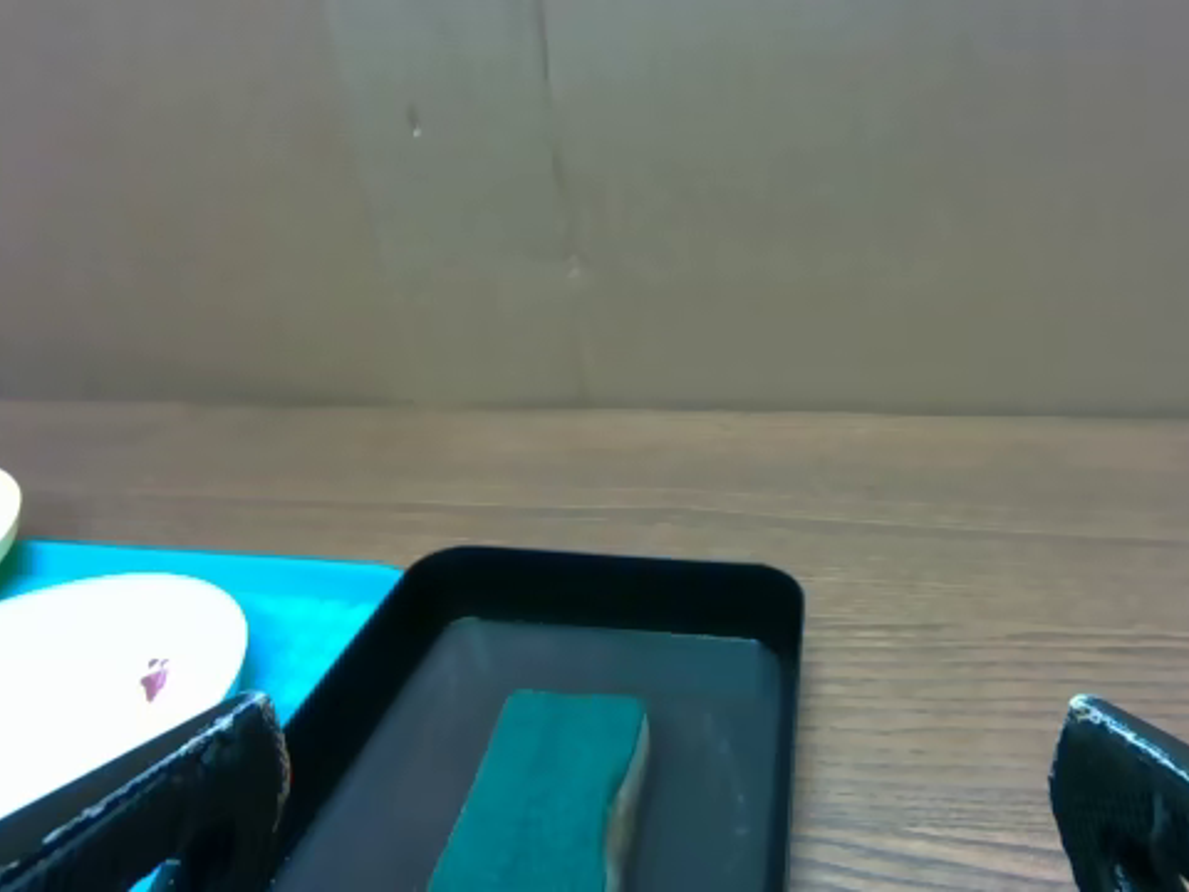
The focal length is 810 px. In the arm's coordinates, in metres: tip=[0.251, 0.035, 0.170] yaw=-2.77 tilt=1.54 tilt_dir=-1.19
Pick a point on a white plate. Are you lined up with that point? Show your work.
White plate: pixel (30, 690)
Spot straight below the gripper: below the picture
Offset right in the picture ≈ -0.308 m
Offset up in the picture ≈ 0.209 m
Picture right, in the arm's axes = (cos(yaw), sin(yaw)) = (cos(-2.77), sin(-2.77)) = (-0.932, -0.363)
Picture up, in the arm's axes = (-sin(yaw), cos(yaw)) = (0.363, -0.932)
Move = offset right · picture right + offset up · picture up = -0.308 · (-0.932, -0.363) + 0.209 · (0.363, -0.932) = (0.363, -0.083) m
Target = tip + move = (0.251, 0.035) + (0.363, -0.083) = (0.614, -0.048) m
Length of the move = √(0.363² + (-0.083)²) = 0.372 m
Lined up (within 0.02 m)? 0.372 ≥ 0.02, so no
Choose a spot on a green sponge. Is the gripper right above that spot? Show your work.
Green sponge: pixel (541, 833)
Spot straight below the gripper: below the picture
Offset right in the picture ≈ -0.048 m
Offset up in the picture ≈ 0.107 m
Picture right, in the arm's axes = (cos(yaw), sin(yaw)) = (cos(-2.77), sin(-2.77)) = (-0.932, -0.363)
Picture up, in the arm's axes = (-sin(yaw), cos(yaw)) = (0.363, -0.932)
Move = offset right · picture right + offset up · picture up = -0.048 · (-0.932, -0.363) + 0.107 · (0.363, -0.932) = (0.084, -0.082) m
Target = tip + move = (0.251, 0.035) + (0.084, -0.082) = (0.335, -0.047) m
Length of the move = √(0.084² + (-0.082)²) = 0.117 m
Lined up (within 0.02 m)? 0.117 ≥ 0.02, so no
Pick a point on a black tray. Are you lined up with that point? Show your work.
Black tray: pixel (675, 633)
Spot straight below the gripper: below the picture
Offset right in the picture ≈ -0.005 m
Offset up in the picture ≈ 0.237 m
Picture right, in the arm's axes = (cos(yaw), sin(yaw)) = (cos(-2.77), sin(-2.77)) = (-0.932, -0.363)
Picture up, in the arm's axes = (-sin(yaw), cos(yaw)) = (0.363, -0.932)
Move = offset right · picture right + offset up · picture up = -0.005 · (-0.932, -0.363) + 0.237 · (0.363, -0.932) = (0.091, -0.219) m
Target = tip + move = (0.251, 0.035) + (0.091, -0.219) = (0.342, -0.184) m
Length of the move = √(0.091² + (-0.219)²) = 0.237 m
Lined up (within 0.02 m)? 0.237 ≥ 0.02, so no
